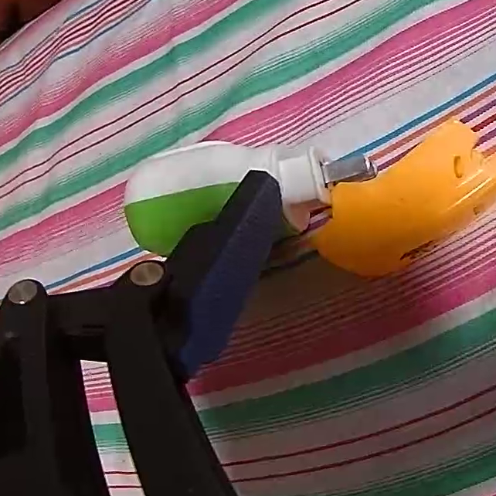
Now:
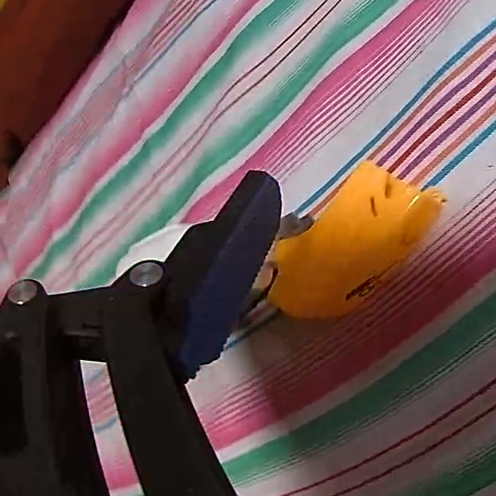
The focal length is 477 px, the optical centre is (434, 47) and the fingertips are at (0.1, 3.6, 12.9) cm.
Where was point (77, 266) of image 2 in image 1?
[58, 162]
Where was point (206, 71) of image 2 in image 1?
out of view
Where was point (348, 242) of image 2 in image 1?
[407, 202]
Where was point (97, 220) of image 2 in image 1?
[95, 117]
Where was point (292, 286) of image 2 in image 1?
[336, 236]
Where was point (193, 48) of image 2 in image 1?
out of view
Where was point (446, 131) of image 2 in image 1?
out of view
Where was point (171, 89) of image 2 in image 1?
[217, 1]
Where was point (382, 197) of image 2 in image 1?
[468, 158]
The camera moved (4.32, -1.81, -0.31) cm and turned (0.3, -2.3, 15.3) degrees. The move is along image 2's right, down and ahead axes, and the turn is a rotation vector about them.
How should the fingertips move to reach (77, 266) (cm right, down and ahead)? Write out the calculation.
Same point in image 1: (58, 162)
Lens distortion: too large to triangulate
Estimated depth ≈ 21.5 cm
Right of the camera ≈ -22.7 cm
Down from the camera ≈ 14.0 cm
Offset = (right, down, depth) - fingertips = (-22.7, 14.0, 21.5) - (0.1, 3.6, 12.9) = (-22.8, 10.4, 8.6) cm
Would the fingertips close on that exact spot? no
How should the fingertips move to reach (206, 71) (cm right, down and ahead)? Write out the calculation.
Same point in image 1: out of view, so can't triangulate
Estimated depth ≈ 24.1 cm
Right of the camera ≈ -12.5 cm
Down from the camera ≈ 1.3 cm
Offset = (right, down, depth) - fingertips = (-12.5, 1.3, 24.1) - (0.1, 3.6, 12.9) = (-12.6, -2.3, 11.2) cm
Would the fingertips close on that exact spot? no
